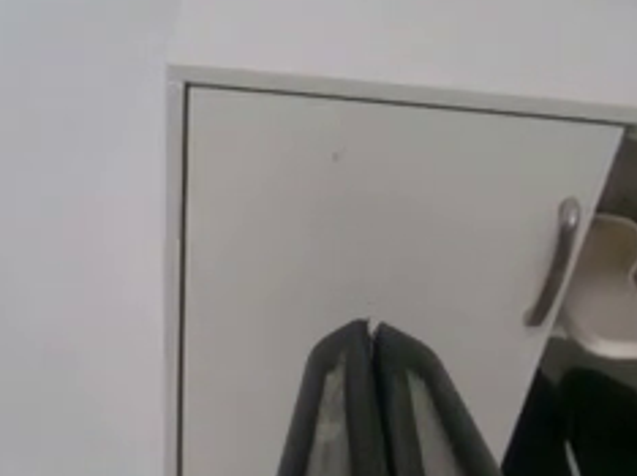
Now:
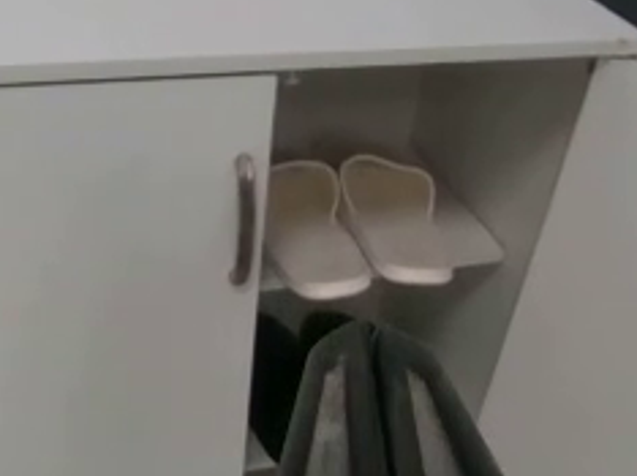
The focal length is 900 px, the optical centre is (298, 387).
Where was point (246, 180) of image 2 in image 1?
[567, 226]
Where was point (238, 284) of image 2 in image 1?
[531, 324]
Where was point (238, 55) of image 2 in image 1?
[593, 103]
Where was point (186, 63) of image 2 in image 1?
[540, 104]
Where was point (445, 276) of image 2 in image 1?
out of view
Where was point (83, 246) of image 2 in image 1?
[394, 261]
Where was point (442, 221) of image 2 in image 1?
out of view
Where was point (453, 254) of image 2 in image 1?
out of view
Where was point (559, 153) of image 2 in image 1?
out of view
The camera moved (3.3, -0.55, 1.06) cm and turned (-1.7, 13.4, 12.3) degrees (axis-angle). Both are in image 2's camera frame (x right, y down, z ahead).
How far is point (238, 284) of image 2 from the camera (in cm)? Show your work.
In image 1: (531, 324)
Lens distortion: small
With the camera's turn undone = (531, 324) rotated by (1.7, -13.4, -12.3) degrees = (297, 275)
Shift in x = 297 − 238 = 59 px
Pixels from centre = 297 − 298 = -1 px
Depth = (focal length × move right − pixels from centre × move ahead) / shift = (900 × 3.3 − (-1) × 1.06) / 59 = (2970 − (-1.06)) / 59 = 2971.06 / 59 = 50.4 cm
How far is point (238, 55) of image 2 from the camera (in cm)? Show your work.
In image 1: (593, 103)
Lens distortion: small
With the camera's turn undone = (593, 103) rotated by (1.7, -13.4, -12.3) degrees = (309, 52)
Shift in x = 309 − 238 = 71 px
Pixels from centre = 309 − 298 = 11 px
Depth = (focal length × move right − pixels from centre × move ahead) / shift = (900 × 3.3 − 11 × 1.06) / 71 = (2970 − 11.66) / 71 = 2958.34 / 71 = 41.7 cm
